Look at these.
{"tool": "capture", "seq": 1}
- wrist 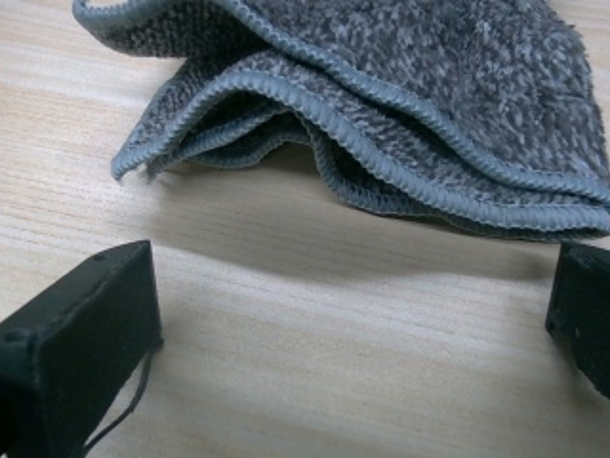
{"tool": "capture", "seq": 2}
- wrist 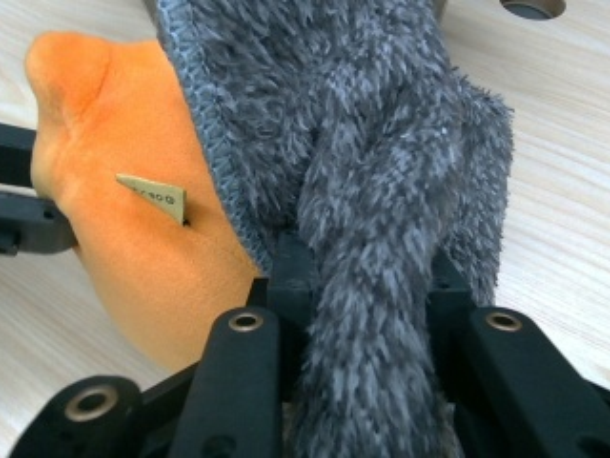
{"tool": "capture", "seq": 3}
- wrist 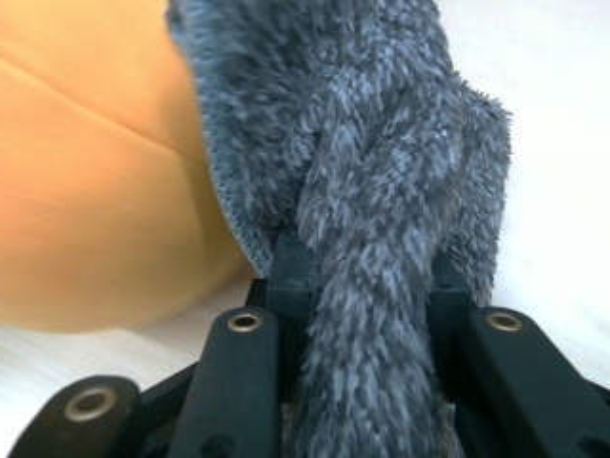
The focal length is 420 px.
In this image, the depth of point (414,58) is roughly 0.092 meters.
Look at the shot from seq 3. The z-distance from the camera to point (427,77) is 0.092 meters.
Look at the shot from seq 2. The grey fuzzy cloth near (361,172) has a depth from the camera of 0.089 meters.
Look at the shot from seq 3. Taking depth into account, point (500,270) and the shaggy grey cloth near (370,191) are 0.108 meters apart.
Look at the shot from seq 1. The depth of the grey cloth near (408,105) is 0.087 meters.
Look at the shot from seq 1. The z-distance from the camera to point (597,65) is 0.135 meters.
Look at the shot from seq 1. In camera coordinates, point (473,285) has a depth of 0.101 meters.
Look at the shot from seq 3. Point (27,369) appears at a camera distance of 0.160 meters.
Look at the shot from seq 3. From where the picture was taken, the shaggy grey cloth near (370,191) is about 0.084 meters away.
